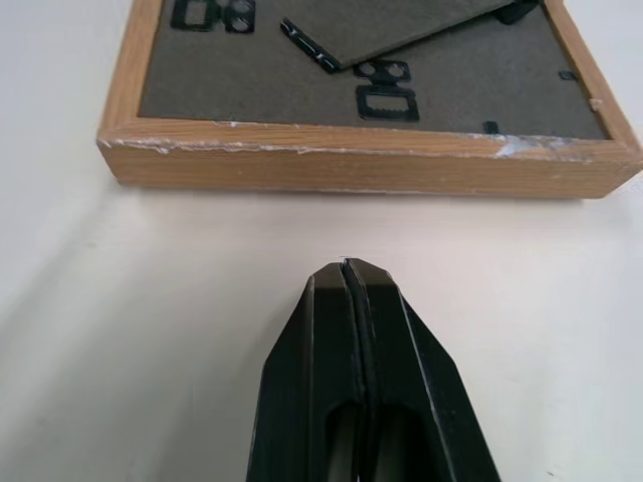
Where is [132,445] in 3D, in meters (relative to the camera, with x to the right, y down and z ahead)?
(-0.041, 0.046, 0.088)

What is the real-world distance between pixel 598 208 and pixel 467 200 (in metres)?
0.05

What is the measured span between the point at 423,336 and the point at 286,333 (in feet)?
0.08

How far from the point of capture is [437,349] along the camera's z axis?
0.07 metres

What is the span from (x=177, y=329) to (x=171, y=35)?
88 mm

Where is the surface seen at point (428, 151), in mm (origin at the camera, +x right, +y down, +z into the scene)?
(31, -24, 108)

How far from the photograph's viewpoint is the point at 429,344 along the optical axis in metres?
0.07

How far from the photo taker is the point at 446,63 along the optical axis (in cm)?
13.0

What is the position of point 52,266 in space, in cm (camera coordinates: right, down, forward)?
(-7.0, 0.7, 10.4)

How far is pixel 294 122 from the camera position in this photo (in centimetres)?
10.8

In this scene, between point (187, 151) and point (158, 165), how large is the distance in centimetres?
1.0

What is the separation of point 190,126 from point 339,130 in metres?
0.04

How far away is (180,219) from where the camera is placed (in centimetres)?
11.4

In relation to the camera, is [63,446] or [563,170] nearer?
[63,446]

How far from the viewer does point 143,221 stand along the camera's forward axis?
0.11 metres

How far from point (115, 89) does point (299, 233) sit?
0.07m

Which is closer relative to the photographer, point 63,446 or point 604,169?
point 63,446

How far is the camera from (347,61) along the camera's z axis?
12.0cm

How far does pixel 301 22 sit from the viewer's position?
0.13 meters

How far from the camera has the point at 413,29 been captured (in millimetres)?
131

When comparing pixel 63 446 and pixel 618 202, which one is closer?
pixel 63 446
